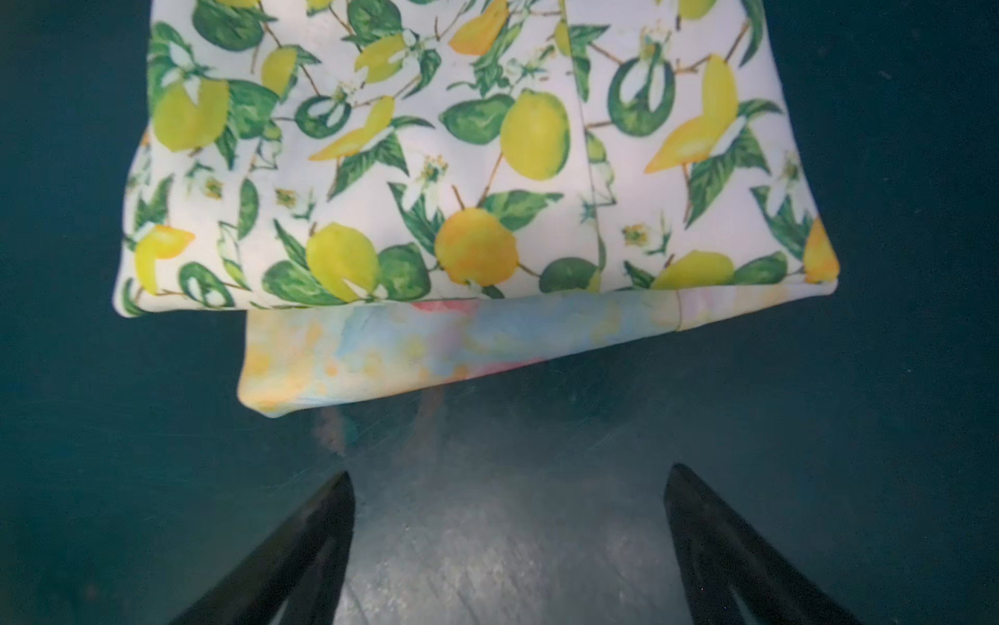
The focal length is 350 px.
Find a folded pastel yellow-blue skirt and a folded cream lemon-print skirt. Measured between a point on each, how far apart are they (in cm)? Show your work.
Folded pastel yellow-blue skirt: pixel (431, 347), depth: about 12.9 cm
Folded cream lemon-print skirt: pixel (475, 152), depth: about 11.1 cm
Gap in the image plane: about 6.2 cm
Depth gap = 12.9 - 11.1 = 1.8 cm
Distance = sqrt(gap in the image plane^2 + depth gap^2) = sqrt(6.2^2 + 1.8^2) = 6.5 cm
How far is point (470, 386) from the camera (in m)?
0.16
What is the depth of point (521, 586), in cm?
15.1
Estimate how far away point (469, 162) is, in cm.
11.0
